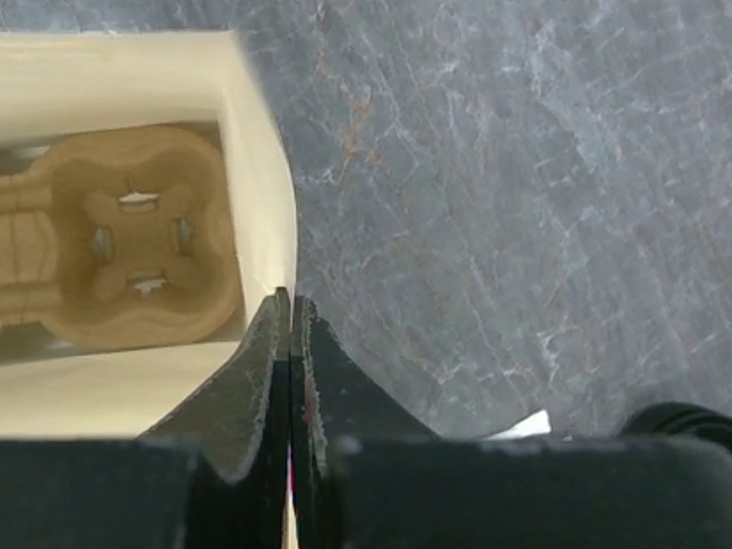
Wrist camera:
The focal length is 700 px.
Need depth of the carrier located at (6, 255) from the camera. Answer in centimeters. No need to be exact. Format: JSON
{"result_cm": 31}
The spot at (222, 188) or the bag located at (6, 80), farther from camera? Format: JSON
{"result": "spot at (222, 188)"}
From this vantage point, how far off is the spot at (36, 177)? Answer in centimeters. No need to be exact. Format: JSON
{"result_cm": 31}
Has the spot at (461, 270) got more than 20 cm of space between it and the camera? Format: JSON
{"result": true}
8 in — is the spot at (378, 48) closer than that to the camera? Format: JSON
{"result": false}
